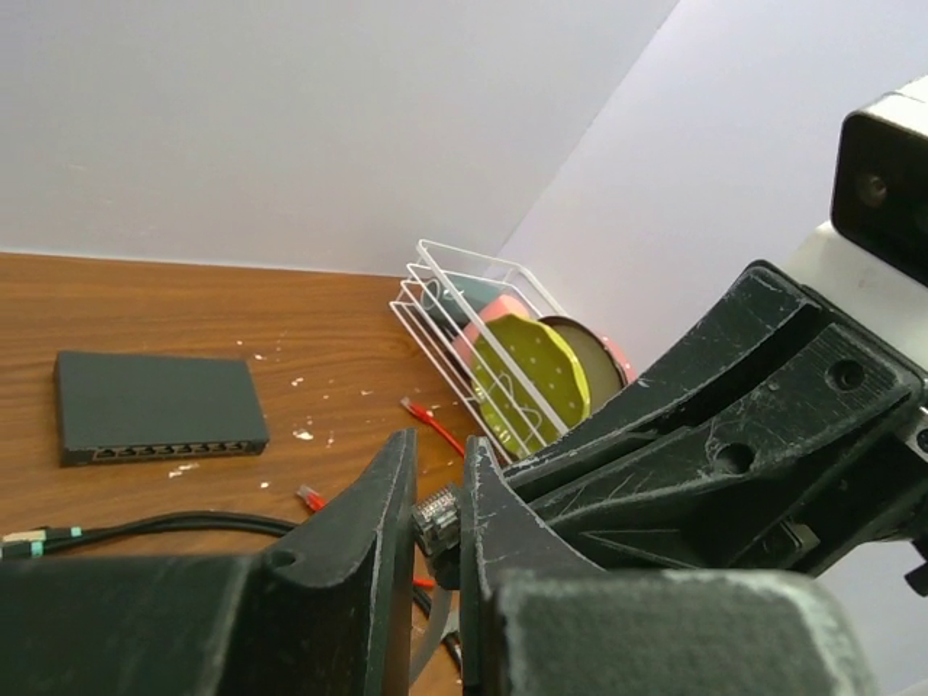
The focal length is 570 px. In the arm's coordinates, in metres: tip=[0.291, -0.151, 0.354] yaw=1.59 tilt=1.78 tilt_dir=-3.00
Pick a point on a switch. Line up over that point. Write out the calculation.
Switch: pixel (160, 406)
Spot straight below the gripper: below the picture
Offset right in the picture ~ -0.113 m
Offset up in the picture ~ 0.265 m
Picture right, in the arm's axes = (cos(yaw), sin(yaw)) = (cos(1.59), sin(1.59)) = (-0.019, 1.000)
Picture up, in the arm's axes = (-sin(yaw), cos(yaw)) = (-1.000, -0.019)
Move = offset right * picture right + offset up * picture up = -0.113 * (-0.019, 1.000) + 0.265 * (-1.000, -0.019) = (-0.263, -0.118) m
New position = tip + move = (0.291, -0.151) + (-0.263, -0.118) = (0.028, -0.269) m
Length of the move = sqrt((-0.263)**2 + (-0.118)**2) = 0.288 m
Lined up already (within 0.02 m)? 0.288 >= 0.02, so no
